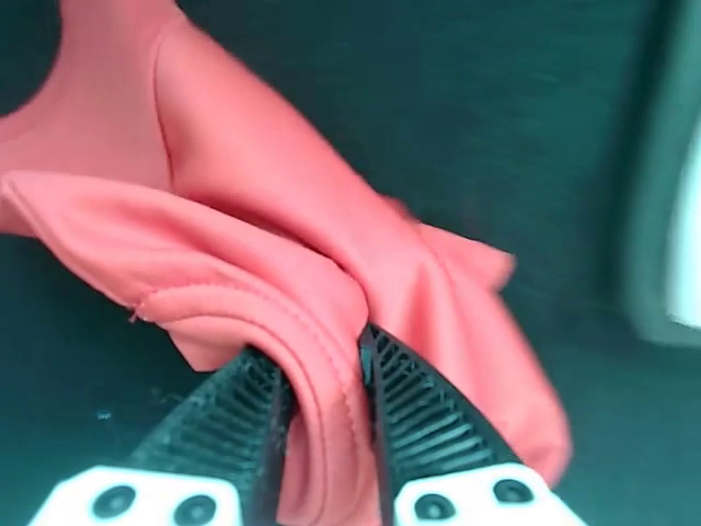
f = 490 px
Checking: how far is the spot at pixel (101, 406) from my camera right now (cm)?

~21.6 centimeters

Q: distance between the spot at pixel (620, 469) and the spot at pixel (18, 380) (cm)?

~26.7 centimeters

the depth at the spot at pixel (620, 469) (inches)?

~8.7 inches

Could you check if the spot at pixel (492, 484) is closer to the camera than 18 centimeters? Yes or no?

yes

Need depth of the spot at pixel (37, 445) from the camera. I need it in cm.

~21.9 centimeters

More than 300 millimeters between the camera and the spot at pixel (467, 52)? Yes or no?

no

